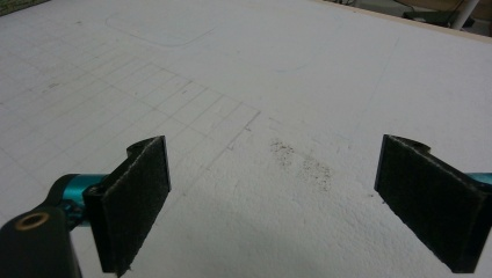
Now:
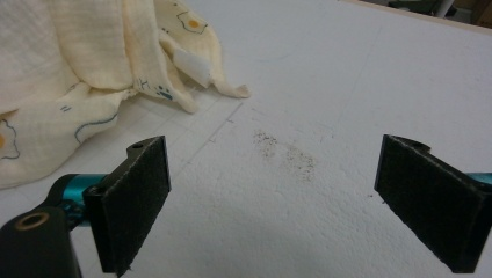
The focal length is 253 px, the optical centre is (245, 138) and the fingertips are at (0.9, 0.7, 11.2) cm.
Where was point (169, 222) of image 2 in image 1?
[188, 227]
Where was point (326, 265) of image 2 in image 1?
[343, 277]
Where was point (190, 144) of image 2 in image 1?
[209, 151]
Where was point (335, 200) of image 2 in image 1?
[352, 212]
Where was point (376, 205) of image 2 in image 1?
[393, 218]
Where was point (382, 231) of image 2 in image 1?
[400, 244]
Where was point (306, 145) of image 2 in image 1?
[323, 155]
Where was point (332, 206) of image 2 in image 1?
[349, 217]
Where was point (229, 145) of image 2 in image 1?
[246, 153]
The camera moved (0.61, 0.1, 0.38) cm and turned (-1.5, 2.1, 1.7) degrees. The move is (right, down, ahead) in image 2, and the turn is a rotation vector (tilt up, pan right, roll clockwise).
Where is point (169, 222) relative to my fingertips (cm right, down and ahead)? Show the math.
Same point in image 1: (188, 227)
Lens distortion: small
Corrected for the turn = (188, 227) rotated by (1.5, -2.1, -1.7) degrees = (181, 222)
Shift in x = 181 − 169 = 12 px
Pixels from centre = 181 − 245 = -64 px
Depth = (focal length × move right − pixels from centre × move ahead) ÷ shift = (253 × 0.61 − (-64) × 0.38) ÷ 12 = (154.33 − (-24.32)) ÷ 12 = 178.65 ÷ 12 = 14.9 cm
Right of the camera = (x − centre x) × depth ÷ focal length = (169 − 245) × 14.9 ÷ 253 = -4.5 cm
Down from the camera = (y − centre y) × depth ÷ focal length = (222 − 138) × 14.9 ÷ 253 = 4.9 cm
From the fingertips = (right, down, depth) − fingertips = (-4.5, 4.9, 14.9) − (0.9, 0.7, 11.2) = (-5.4, 4.2, 3.7) cm
Between the fingers? no
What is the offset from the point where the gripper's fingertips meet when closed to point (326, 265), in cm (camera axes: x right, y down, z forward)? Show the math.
Same point in image 1: (343, 277)
Lens distortion: small
Corrected for the turn = (343, 277) rotated by (1.5, -2.1, -1.7) degrees = (335, 264)
Shift in x = 335 − 326 = 9 px, too small to triangulate
Depth ≈ 12.9 cm
Right of the camera = (x − centre x) × depth ÷ focal length = (326 − 245) × 12.9 ÷ 253 = 4.1 cm
Down from the camera = (y − centre y) × depth ÷ focal length = (265 − 138) × 12.9 ÷ 253 = 6.5 cm
From the fingertips = (right, down, depth) − fingertips = (4.1, 6.5, 12.9) − (0.9, 0.7, 11.2) = (3.2, 5.8, 1.7) cm
Between the fingers? no
